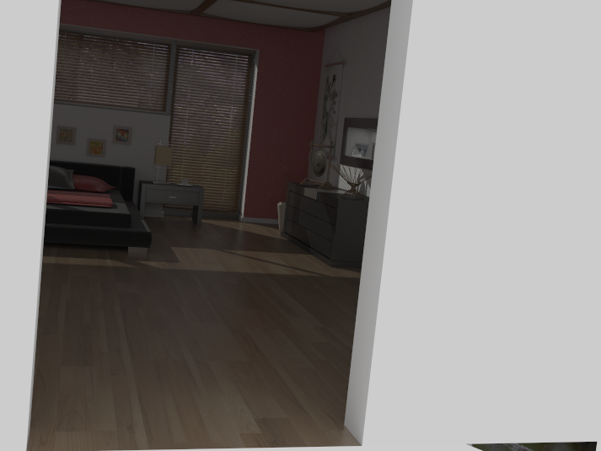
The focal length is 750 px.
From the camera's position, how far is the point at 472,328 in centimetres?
291

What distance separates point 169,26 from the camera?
8.60m

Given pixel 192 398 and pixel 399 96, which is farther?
pixel 192 398

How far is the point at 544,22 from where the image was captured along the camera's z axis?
281 centimetres

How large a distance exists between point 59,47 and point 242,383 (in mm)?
6265

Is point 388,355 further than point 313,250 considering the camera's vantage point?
No

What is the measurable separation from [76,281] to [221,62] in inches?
183

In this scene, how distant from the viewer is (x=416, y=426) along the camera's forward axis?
2.91 m

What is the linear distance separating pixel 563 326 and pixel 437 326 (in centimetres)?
56

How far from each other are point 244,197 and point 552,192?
6458mm

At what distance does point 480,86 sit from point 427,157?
0.33m

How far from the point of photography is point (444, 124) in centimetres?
276

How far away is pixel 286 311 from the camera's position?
4839 mm

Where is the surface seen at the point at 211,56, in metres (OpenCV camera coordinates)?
(-1.07, -2.04, 8.96)

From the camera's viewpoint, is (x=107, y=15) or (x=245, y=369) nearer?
(x=245, y=369)

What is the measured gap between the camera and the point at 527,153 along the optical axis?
2871 mm

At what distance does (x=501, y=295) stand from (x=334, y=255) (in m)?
3.78

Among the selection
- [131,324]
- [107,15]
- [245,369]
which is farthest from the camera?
[107,15]

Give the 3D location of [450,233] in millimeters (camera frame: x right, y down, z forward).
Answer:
(565, 28, 2827)

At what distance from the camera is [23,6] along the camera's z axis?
2.29 meters

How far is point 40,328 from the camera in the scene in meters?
3.90

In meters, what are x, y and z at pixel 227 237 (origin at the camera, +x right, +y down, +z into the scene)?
(-0.76, 0.12, 7.78)

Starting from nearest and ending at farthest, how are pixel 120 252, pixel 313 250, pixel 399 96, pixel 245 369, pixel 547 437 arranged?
pixel 399 96, pixel 547 437, pixel 245 369, pixel 120 252, pixel 313 250
